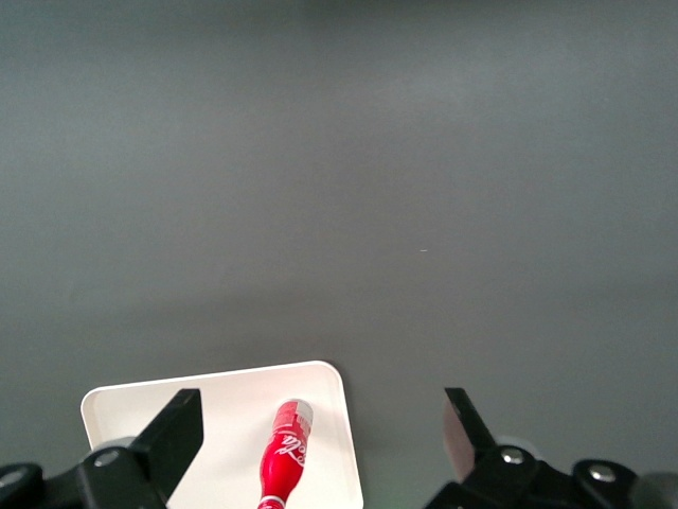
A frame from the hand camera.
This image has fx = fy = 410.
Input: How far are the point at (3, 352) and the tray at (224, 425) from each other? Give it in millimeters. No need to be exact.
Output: 323
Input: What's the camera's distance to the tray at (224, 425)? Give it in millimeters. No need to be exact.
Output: 585
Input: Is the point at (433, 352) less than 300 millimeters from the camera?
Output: no
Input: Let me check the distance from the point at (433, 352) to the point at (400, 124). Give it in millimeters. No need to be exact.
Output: 303
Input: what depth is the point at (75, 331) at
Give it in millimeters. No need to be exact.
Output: 558
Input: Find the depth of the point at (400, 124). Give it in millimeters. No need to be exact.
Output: 495
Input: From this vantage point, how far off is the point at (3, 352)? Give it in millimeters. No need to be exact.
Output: 565
